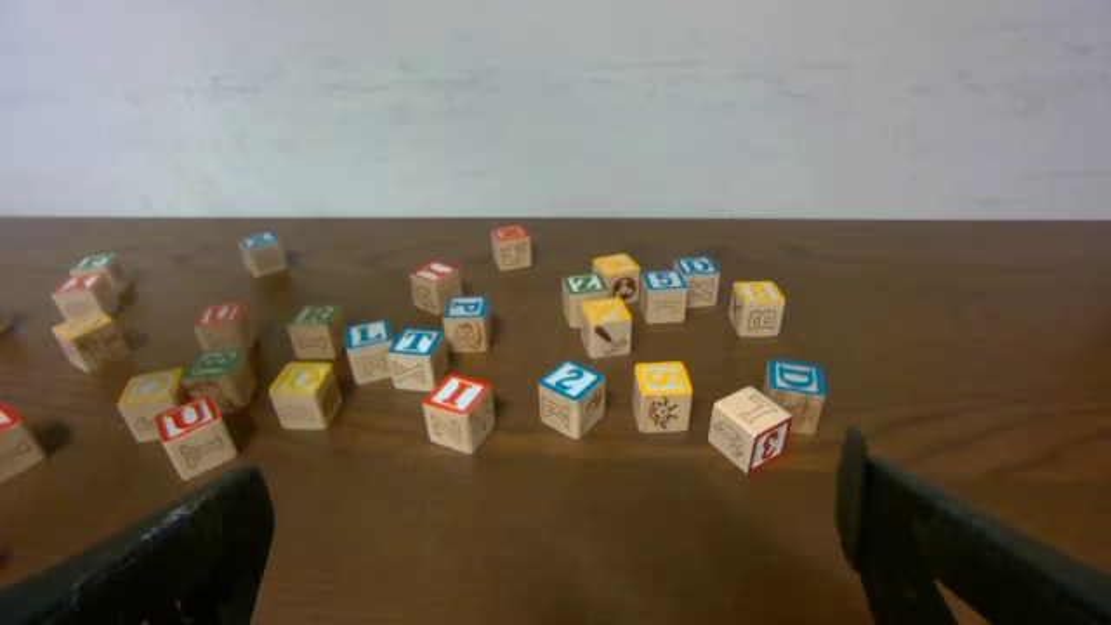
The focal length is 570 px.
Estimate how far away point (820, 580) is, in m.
0.252
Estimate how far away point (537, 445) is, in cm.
33.1
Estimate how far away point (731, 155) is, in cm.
56.9
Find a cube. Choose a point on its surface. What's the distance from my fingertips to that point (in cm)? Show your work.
Where the fingertips would meet: at (549, 517), depth ~ 9.5 cm
Cube: at (750, 422), depth ~ 29.6 cm
Forward = object depth - fingertip depth = 29.6 - 9.5 = 20.1 cm
Right of the fingertips ~ 10.6 cm
Down from the fingertips ~ 2.4 cm
Straight-line distance = sqrt(forward**2 + right**2 + down**2) = sqrt(20.1**2 + 10.6**2 + 2.4**2) = 22.9 cm
